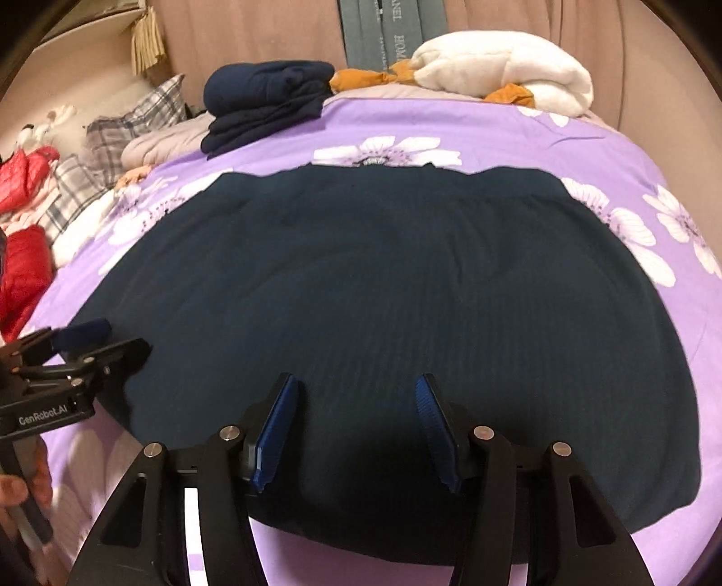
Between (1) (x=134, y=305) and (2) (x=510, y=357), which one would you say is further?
(1) (x=134, y=305)

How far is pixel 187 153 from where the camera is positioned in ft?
1.830

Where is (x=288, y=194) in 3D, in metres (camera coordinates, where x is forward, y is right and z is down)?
(0.273, -0.077, -0.122)

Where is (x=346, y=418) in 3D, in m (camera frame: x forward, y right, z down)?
(0.110, -0.006, 0.046)

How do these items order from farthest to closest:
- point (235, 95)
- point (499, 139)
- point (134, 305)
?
point (235, 95) > point (499, 139) > point (134, 305)

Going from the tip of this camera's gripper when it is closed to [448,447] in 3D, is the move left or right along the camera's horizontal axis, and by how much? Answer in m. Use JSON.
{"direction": "right", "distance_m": 0.025}

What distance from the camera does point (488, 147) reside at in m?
0.360

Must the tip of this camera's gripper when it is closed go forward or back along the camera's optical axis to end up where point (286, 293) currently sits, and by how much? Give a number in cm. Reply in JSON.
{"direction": "forward", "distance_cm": 2.8}

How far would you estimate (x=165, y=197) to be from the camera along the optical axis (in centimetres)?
40.8

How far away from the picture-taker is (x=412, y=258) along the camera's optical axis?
0.163 m

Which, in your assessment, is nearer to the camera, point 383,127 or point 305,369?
point 305,369

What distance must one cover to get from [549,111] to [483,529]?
70.6 cm

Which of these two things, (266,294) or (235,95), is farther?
(235,95)

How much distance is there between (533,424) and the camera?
0.301 ft

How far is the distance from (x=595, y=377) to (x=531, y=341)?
41 millimetres

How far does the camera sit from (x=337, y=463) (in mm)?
100

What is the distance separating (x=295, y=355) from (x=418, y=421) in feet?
0.215

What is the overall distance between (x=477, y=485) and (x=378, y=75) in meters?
0.989

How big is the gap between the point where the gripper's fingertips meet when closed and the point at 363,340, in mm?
22

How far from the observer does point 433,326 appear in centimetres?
13.1

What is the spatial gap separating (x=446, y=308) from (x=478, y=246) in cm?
5.7

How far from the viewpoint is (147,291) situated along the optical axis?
195 mm

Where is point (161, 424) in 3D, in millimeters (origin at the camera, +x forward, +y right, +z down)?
(117, -111, 65)

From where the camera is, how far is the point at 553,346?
0.111 metres

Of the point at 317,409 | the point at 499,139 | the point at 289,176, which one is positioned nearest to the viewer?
the point at 317,409

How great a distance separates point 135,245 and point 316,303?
27.6cm

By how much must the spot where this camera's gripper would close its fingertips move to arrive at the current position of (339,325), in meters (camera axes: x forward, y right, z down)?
(0.010, -0.012, -0.029)
